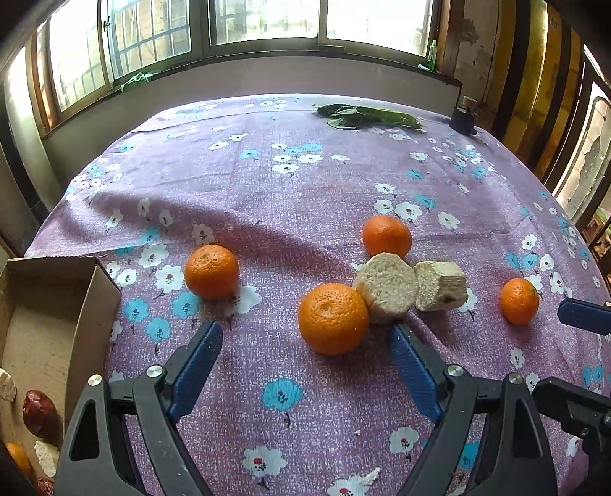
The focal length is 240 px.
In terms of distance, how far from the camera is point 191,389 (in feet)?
0.237

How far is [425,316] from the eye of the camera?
0.132 metres

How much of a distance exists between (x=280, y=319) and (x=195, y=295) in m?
0.059

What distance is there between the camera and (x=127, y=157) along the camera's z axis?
285 mm

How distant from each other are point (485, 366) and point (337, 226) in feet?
0.497

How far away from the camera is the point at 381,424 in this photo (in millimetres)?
93

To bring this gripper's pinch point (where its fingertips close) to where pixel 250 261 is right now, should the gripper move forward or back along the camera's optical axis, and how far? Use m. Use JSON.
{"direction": "forward", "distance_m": 0.025}

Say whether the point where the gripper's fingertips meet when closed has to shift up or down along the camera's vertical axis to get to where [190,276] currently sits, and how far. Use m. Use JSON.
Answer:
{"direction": "up", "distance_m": 0.024}

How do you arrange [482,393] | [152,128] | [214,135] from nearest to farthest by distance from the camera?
1. [482,393]
2. [214,135]
3. [152,128]

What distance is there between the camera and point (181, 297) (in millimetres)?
139

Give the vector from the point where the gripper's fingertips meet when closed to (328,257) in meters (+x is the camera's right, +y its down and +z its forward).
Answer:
(0.015, -0.035, 0.018)

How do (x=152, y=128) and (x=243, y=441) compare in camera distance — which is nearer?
(x=243, y=441)

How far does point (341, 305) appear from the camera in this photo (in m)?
0.105

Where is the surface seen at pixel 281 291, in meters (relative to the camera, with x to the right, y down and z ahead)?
(-0.015, 0.021, 0.143)

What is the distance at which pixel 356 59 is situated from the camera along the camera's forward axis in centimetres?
79.0

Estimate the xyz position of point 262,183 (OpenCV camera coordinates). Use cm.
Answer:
(-4.1, -7.1, 21.5)

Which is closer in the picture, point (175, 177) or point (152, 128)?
point (175, 177)

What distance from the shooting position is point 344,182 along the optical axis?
0.708 ft

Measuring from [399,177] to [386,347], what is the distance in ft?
0.615

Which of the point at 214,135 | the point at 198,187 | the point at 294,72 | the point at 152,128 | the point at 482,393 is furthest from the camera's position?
the point at 294,72

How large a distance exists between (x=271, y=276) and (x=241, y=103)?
0.450 meters

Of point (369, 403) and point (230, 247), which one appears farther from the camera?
point (230, 247)

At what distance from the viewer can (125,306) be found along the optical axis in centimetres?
13.1

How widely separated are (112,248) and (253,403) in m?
0.179

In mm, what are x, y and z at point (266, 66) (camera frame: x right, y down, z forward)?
(-178, -884, 813)

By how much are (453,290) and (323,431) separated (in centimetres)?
10.3

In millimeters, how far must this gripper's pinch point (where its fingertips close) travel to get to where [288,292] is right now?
21
